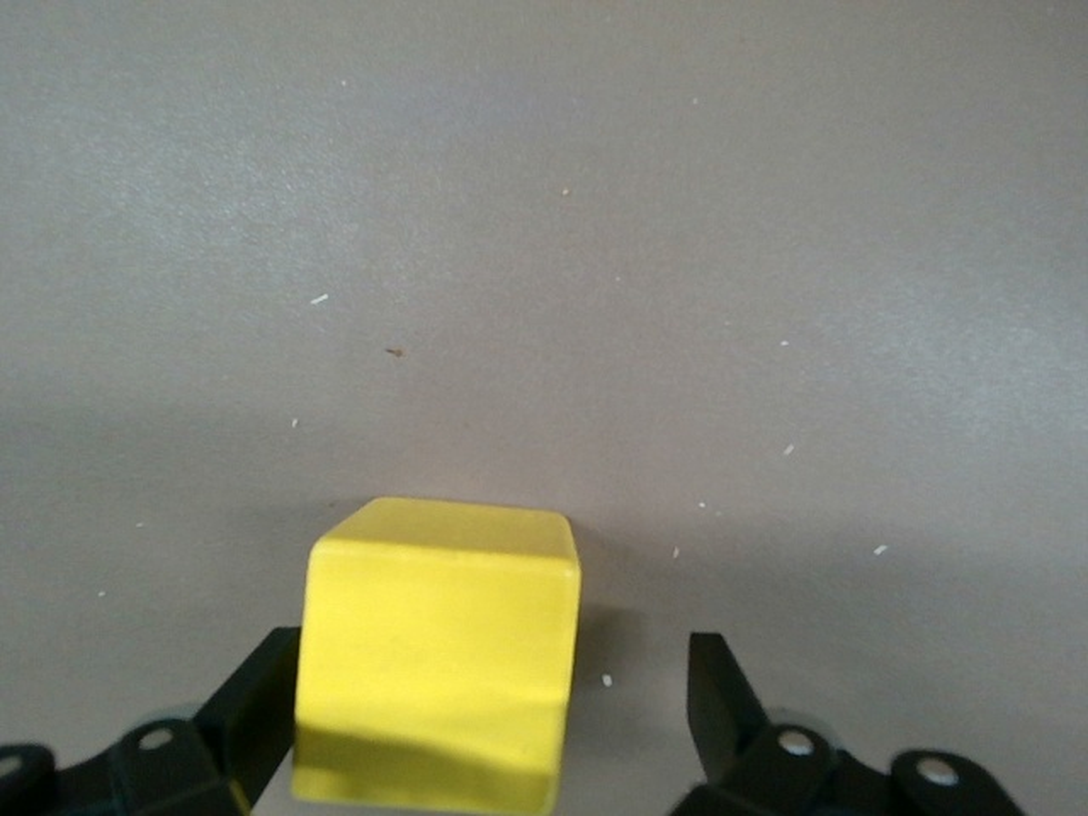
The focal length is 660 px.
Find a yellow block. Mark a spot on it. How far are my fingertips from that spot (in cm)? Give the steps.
Where the fingertips would meet: pixel (504, 650), depth ≈ 16.4 cm
Yellow block: pixel (439, 619), depth ≈ 11.9 cm
Forward = object depth - fingertip depth = 11.9 - 16.4 = -4.5 cm
Right of the fingertips ≈ -0.9 cm
Down from the fingertips ≈ -2.2 cm
Straight-line distance = sqrt(forward^2 + right^2 + down^2) = sqrt((-4.5)^2 + (-0.9)^2 + (-2.2)^2) = 5.1 cm
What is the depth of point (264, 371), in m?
0.163
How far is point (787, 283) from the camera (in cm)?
16.3
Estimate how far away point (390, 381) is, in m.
0.163
